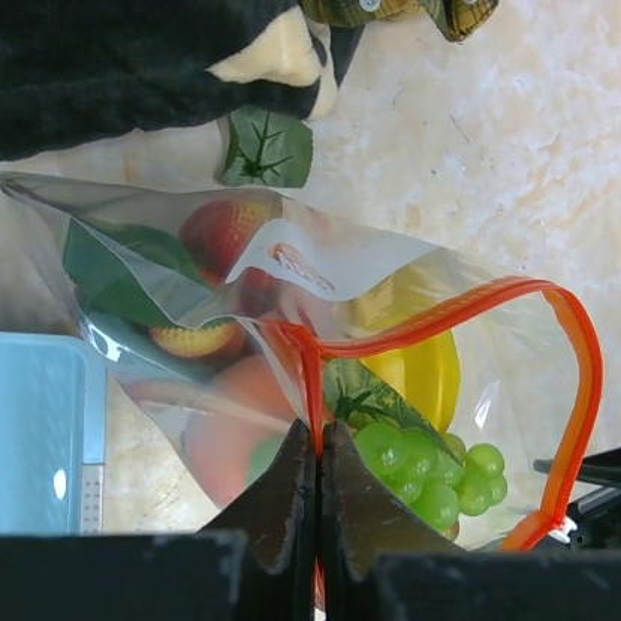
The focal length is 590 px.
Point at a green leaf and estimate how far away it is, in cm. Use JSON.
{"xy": [270, 142], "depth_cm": 38.5}
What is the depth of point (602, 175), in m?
0.49
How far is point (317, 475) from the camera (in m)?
0.11
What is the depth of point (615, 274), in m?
0.50
